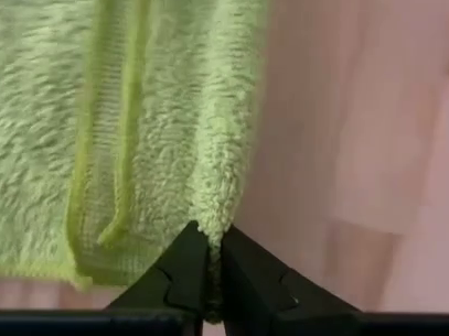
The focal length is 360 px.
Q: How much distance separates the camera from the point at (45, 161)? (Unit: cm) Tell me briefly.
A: In this image, the depth of the point at (45, 161) is roughly 10.7 cm.
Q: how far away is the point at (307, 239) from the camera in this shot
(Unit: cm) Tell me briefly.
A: Looking through the camera, the point at (307, 239) is about 13.8 cm away.
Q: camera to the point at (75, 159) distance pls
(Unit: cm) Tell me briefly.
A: Seen from the camera, the point at (75, 159) lies at a depth of 10.9 cm.
